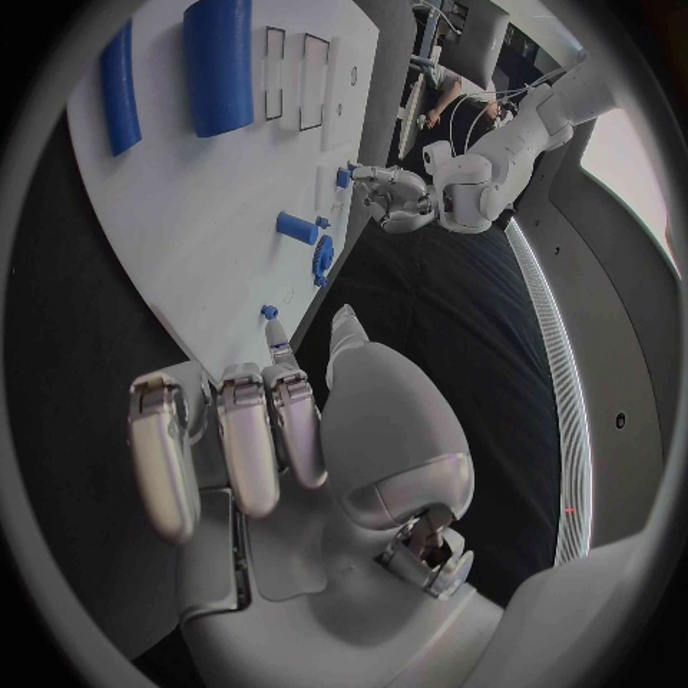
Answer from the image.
Q1. What's the distance from my viewpoint to the spot at pixel (251,313)? Roughly is fine.
A1. 7 inches.

Q2. Tell me how far into the scene the tiny blue stud at (270,310) sits, measured from the camera. Roughly is fine.
A2. 7 inches.

Q3. Taking the spot at pixel (221,260) as the closer one, how much farther is the spot at pixel (285,255)? Roughly is fine.
A3. 3 inches.

Q4. the camera and the spot at pixel (344,195) less than 6 inches apart? True or false?
A4. False.

Q5. How far off is the spot at pixel (169,298) from whoever took this picture? Roughly is fine.
A5. 3 inches.

